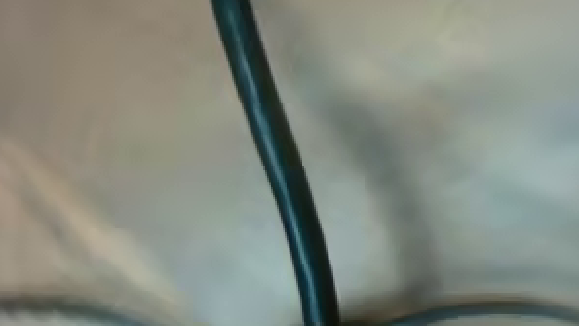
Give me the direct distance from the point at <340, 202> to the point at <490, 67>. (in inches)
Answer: 2.6
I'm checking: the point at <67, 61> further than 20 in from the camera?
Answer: No
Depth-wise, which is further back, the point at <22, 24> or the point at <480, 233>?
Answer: point at <22, 24>
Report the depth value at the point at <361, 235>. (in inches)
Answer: 8.1
